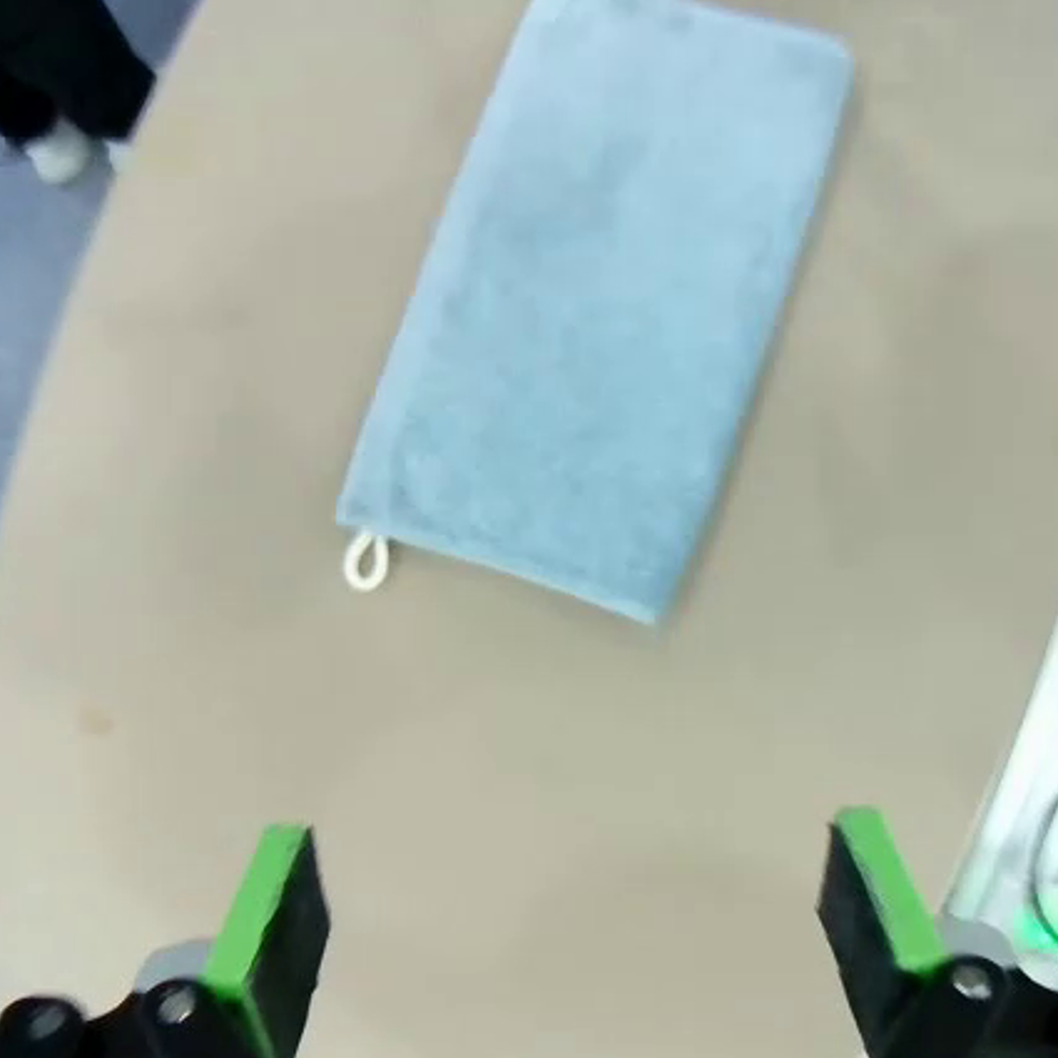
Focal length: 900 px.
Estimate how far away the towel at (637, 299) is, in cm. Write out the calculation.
True size: about 18.7 cm
Edge pixels: (436, 229), (770, 345)
Size in the image = sqrt((770 - 436)^2 + (345 - 229)^2) = 354 px
Distance = focal length * true size / size in the image = 900 * 18.7 / 354 = 47.5 cm
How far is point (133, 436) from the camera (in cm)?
46.0
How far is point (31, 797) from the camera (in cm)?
47.5
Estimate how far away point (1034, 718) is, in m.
0.61
